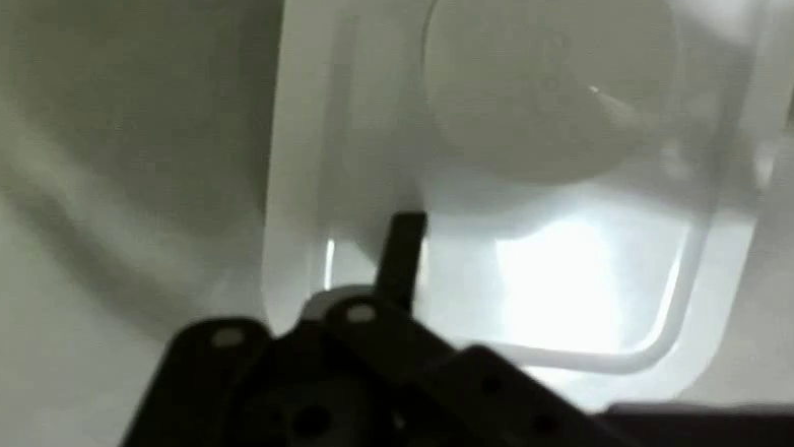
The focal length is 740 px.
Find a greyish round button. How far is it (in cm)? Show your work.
Pixel: (553, 58)
Edge pixels: (422, 51), (682, 65)
Size in the image = √((682 - 422)² + (65 - 51)²) = 260 px
Physical size ≈ 6.3 cm
Distance from the camera = focal length × physical size / size in the image = 740 × 6.3 / 260 = 17.9 cm
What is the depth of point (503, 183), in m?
0.183
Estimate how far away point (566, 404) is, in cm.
8.8
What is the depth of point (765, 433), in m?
0.092
